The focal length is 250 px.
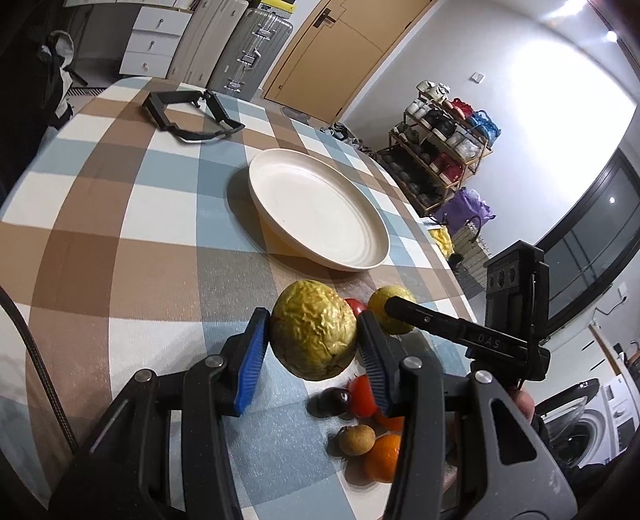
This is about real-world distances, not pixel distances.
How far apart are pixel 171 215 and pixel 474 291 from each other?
139.2 centimetres

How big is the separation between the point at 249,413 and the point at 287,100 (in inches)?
101.07

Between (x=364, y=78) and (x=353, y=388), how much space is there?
2.826 m

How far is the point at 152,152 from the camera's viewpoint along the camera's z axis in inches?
8.52

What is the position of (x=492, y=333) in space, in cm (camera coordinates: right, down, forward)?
(13.8, 6.4, 14.5)

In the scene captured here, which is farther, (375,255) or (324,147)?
(324,147)

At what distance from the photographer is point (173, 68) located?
105.5 centimetres

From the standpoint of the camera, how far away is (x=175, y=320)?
0.140m

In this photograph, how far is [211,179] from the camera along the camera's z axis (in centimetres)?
24.4

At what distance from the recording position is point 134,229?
0.158 meters

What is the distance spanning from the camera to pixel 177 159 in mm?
232

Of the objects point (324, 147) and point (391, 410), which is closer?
point (391, 410)

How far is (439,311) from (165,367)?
366 millimetres

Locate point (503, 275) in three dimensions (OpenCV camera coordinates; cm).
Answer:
(20.4, 2.7, 20.5)

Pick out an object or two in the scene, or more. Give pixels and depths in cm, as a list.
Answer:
- orange (382, 456): 12.4 cm
- dark fruit (330, 402): 14.6 cm
- table (120, 248): 14.2 cm
- small round fruit (356, 439): 13.0 cm
- tomato (361, 396): 15.5 cm
- wrinkled fruit (314, 334): 9.8 cm

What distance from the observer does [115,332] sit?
10.9cm

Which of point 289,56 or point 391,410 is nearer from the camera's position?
point 391,410

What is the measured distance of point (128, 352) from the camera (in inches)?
4.25
